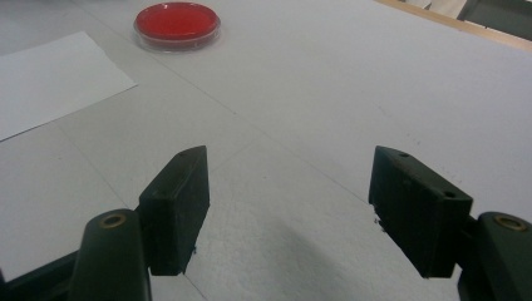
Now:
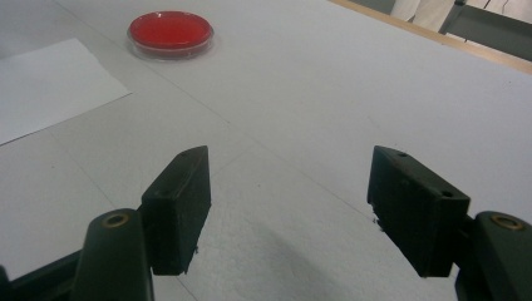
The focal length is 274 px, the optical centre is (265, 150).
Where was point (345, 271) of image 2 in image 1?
[353, 265]
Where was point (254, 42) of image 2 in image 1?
[261, 31]
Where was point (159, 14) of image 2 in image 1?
[166, 5]
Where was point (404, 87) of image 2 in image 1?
[418, 75]
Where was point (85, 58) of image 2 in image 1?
[93, 50]
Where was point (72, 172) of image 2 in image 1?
[78, 164]
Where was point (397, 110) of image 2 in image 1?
[409, 100]
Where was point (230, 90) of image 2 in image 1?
[236, 81]
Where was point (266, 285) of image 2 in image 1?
[271, 278]
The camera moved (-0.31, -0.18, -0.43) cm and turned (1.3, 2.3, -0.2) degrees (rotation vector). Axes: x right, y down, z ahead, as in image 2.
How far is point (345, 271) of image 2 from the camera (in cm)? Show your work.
In image 1: (353, 265)
Lens distortion: small
With the camera's turn undone = (353, 265) rotated by (-1.3, -2.3, 0.2) degrees = (341, 271)
Parallax in x = 341 - 345 = -4 px, too small to triangulate
Estimated depth ~ 13.3 cm
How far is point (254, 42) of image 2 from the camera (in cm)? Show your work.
In image 1: (261, 31)
Lens distortion: small
With the camera's turn undone = (261, 31) rotated by (-1.3, -2.3, 0.2) degrees = (250, 38)
Parallax in x = 250 - 254 = -4 px, too small to triangulate
Estimated depth ~ 29.0 cm
